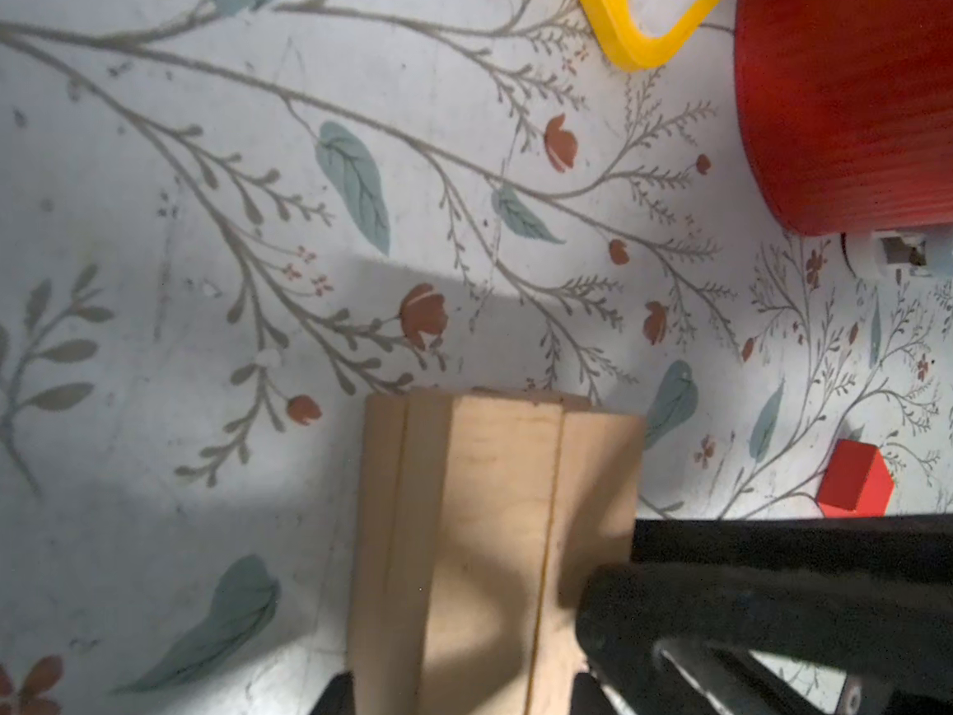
1. gripper close to the ribbed red plastic pencil cup seen at column 945, row 27: should it move right or left to back off?
Left.
2. Moving the wooden block seen at column 604, row 439 horizontally to reach the ribbed red plastic pencil cup seen at column 945, row 27: right or left?
Right.
3. Using the wooden block seen at column 604, row 439 as the anchor, which vertical direction in the image is the ribbed red plastic pencil cup seen at column 945, row 27? Answer up or down.
Up.
